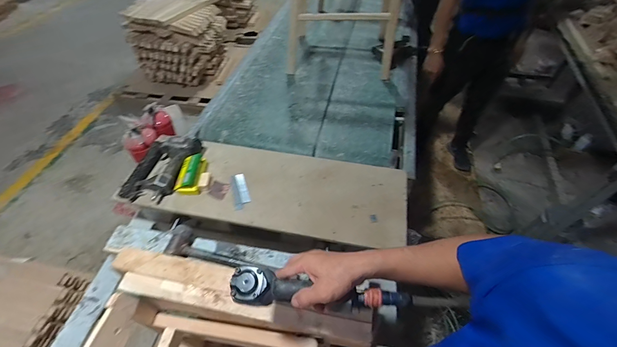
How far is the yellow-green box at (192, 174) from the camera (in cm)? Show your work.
Edge pixels: (199, 153), (185, 194)
True size ≈ 13.0 cm
Size in pixels = sqrt((199 - 185)^2 + (194 - 153)^2) = 43 px
Focal length ≈ 300 px
Distance from the camera = focal length * true size / size in pixels = 300 * 13.0 / 43 = 90.7 cm
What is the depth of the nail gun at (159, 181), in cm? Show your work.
Edge pixels: (182, 136), (133, 202)
True size ≈ 25.0 cm
Size in pixels = sqrt((182 - 133)^2 + (202 - 136)^2) = 82 px
Distance from the camera = focal length * true size / size in pixels = 300 * 25.0 / 82 = 91.5 cm
